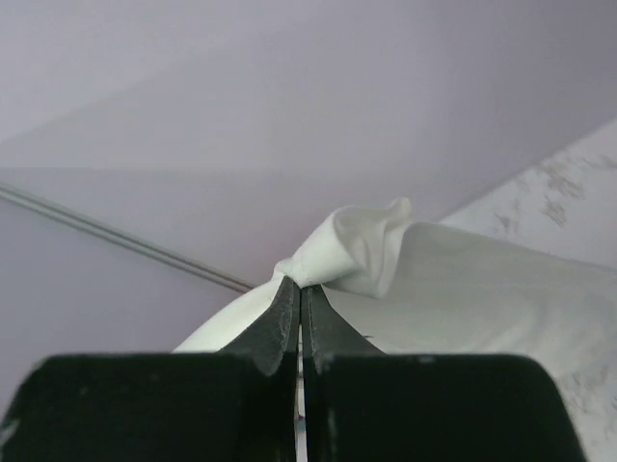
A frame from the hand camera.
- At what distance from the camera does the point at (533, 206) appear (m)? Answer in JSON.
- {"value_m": 0.62}
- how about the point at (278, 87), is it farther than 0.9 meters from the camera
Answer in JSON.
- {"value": false}
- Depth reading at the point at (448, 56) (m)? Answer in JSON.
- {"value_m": 0.52}
